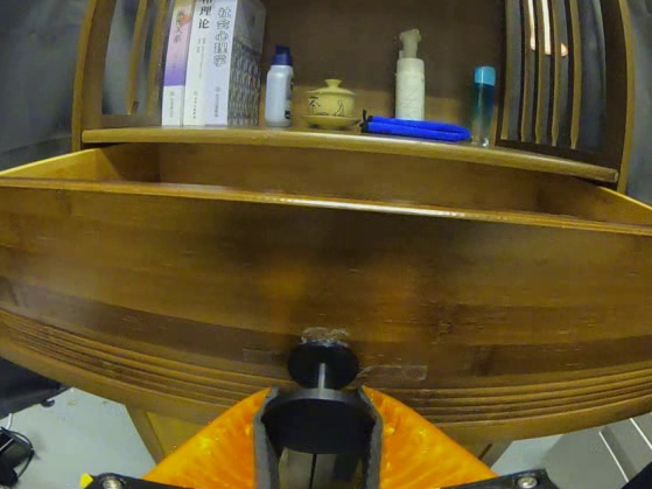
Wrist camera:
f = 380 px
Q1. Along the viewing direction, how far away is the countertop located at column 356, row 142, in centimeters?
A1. Somewhere near 30.7 cm.

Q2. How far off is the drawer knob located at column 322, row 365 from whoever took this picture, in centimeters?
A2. It's about 13.6 cm away.

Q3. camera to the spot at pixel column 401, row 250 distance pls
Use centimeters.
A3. The camera is 13.1 cm from the spot at pixel column 401, row 250.

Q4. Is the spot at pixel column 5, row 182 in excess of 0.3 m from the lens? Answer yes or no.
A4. no

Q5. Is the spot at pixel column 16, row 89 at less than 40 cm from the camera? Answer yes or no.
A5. no

